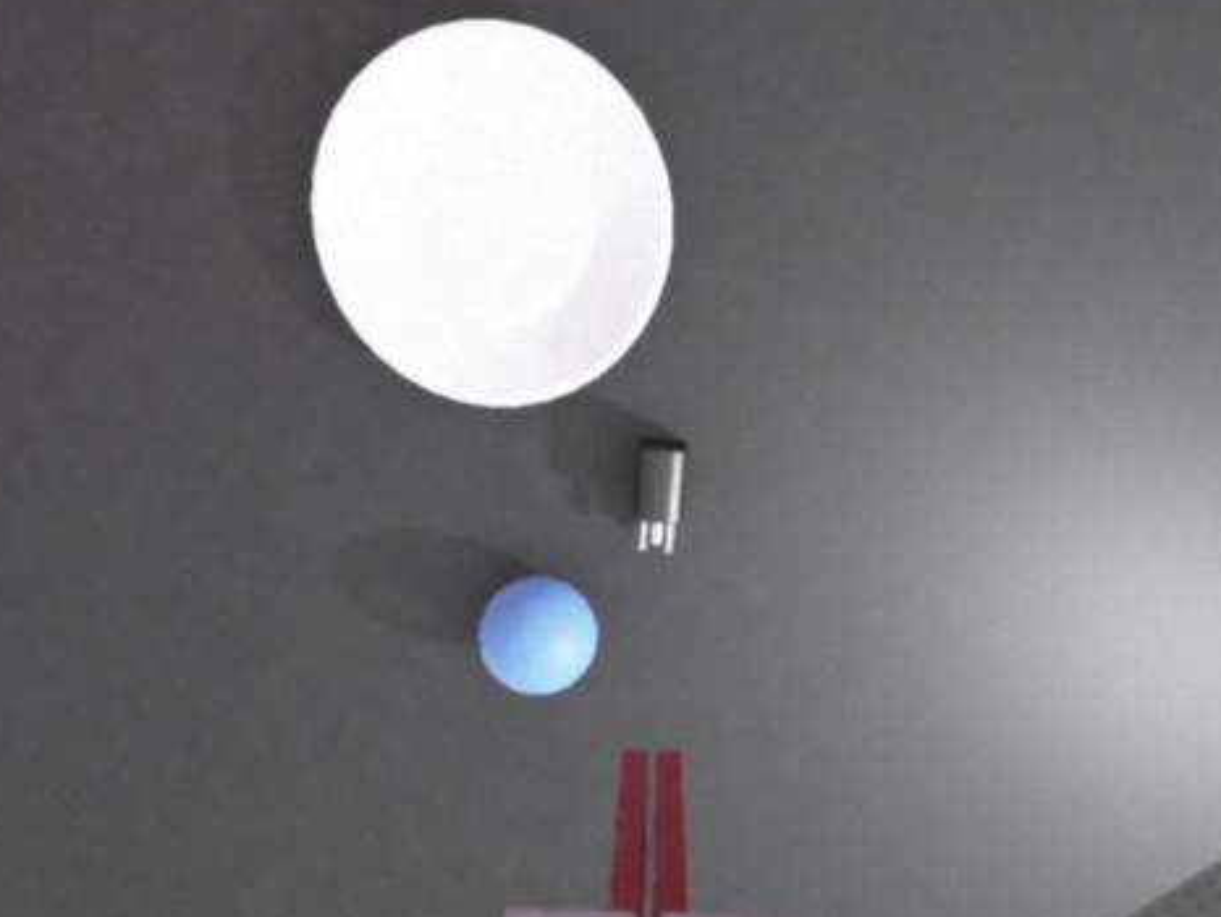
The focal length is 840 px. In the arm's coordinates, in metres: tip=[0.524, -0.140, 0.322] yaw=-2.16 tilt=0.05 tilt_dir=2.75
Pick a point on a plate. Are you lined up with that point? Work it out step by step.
Plate: at (491, 213)
Spot straight below the gripper: (652, 457)
Gap right in the picture ≈ -0.074 m
Gap up in the picture ≈ 0.104 m
Picture right, in the arm's axes = (cos(yaw), sin(yaw)) = (cos(-2.16), sin(-2.16)) = (-0.556, -0.831)
Picture up, in the arm's axes = (-sin(yaw), cos(yaw)) = (0.831, -0.556)
Move = gap right × picture right + gap up × picture up = -0.074 × (-0.556, -0.831) + 0.104 × (0.831, -0.556) = (0.128, 0.004) m
New position = tip + move = (0.524, -0.140) + (0.128, 0.004) = (0.652, -0.136) m
Distance to move = √(0.128² + 0.004²) = 0.128 m
Lined up (within 0.02 m)? 0.128 ≥ 0.02, so no
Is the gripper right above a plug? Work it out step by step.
Plug: at (661, 483)
Spot straight below the gripper: (652, 457)
Gap right in the picture ≈ 0.004 m
Gap up in the picture ≈ -0.012 m
Picture right, in the arm's axes = (cos(yaw), sin(yaw)) = (cos(-2.16), sin(-2.16)) = (-0.556, -0.831)
Picture up, in the arm's axes = (-sin(yaw), cos(yaw)) = (0.831, -0.556)
Move = gap right × picture right + gap up × picture up = 0.004 × (-0.556, -0.831) + (-0.012) × (0.831, -0.556) = (-0.012, 0.003) m
New position = tip + move = (0.524, -0.140) + (-0.012, 0.003) = (0.512, -0.137) m
Distance to move = √((-0.012)² + 0.003²) = 0.012 m
Lined up (within 0.02 m)? 0.012 < 0.02, so yes
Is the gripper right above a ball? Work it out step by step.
Ball: at (538, 635)
Spot straight below the gripper: (652, 457)
Gap right in the picture ≈ -0.052 m
Gap up in the picture ≈ -0.079 m
Picture right, in the arm's axes = (cos(yaw), sin(yaw)) = (cos(-2.16), sin(-2.16)) = (-0.556, -0.831)
Picture up, in the arm's axes = (-sin(yaw), cos(yaw)) = (0.831, -0.556)
Move = gap right × picture right + gap up × picture up = -0.052 × (-0.556, -0.831) + (-0.079) × (0.831, -0.556) = (-0.037, 0.087) m
New position = tip + move = (0.524, -0.140) + (-0.037, 0.087) = (0.487, -0.053) m
Distance to move = √((-0.037)² + 0.087²) = 0.095 m
Lined up (within 0.02 m)? 0.095 ≥ 0.02, so no
